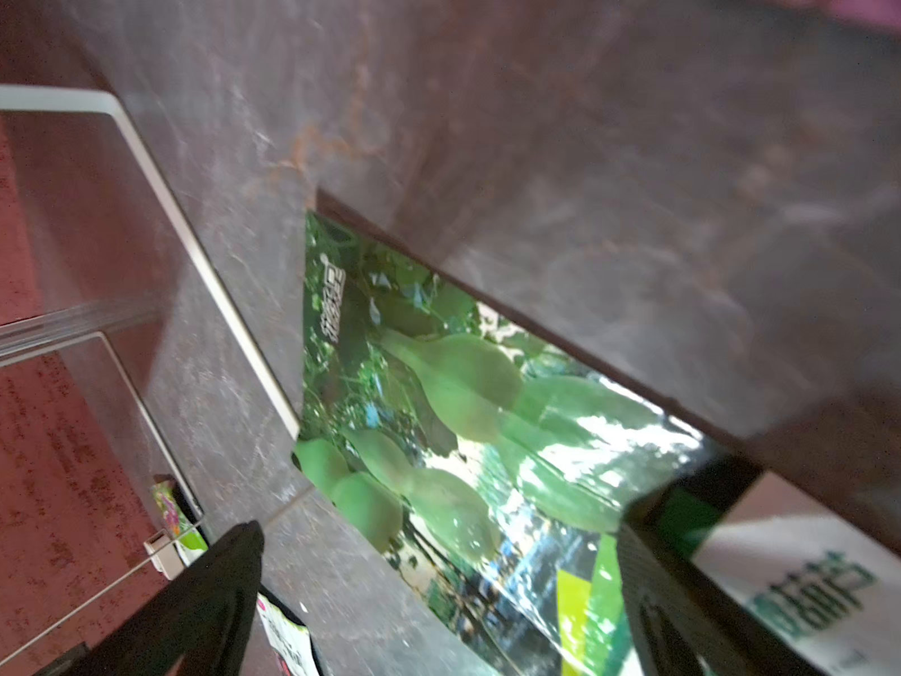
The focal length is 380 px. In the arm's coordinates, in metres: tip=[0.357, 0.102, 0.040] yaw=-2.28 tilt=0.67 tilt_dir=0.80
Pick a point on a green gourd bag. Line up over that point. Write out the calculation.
Green gourd bag: pixel (425, 381)
Where the gripper would land: (488, 483)
Error right in the image ≈ -0.024 m
Error up in the image ≈ 0.024 m
Image right, in the arm's axes = (cos(yaw), sin(yaw)) = (cos(-2.28), sin(-2.28)) = (-0.651, -0.759)
Image up, in the arm's axes = (-sin(yaw), cos(yaw)) = (0.759, -0.651)
Move = error right * image right + error up * image up = -0.024 * (-0.651, -0.759) + 0.024 * (0.759, -0.651) = (0.034, 0.003) m
New position = tip + move = (0.357, 0.102) + (0.034, 0.003) = (0.391, 0.105) m
Distance to move = sqrt(0.034^2 + 0.003^2) = 0.034 m
Lined up before the move (within 0.02 m)? 0.034 >= 0.02, so no
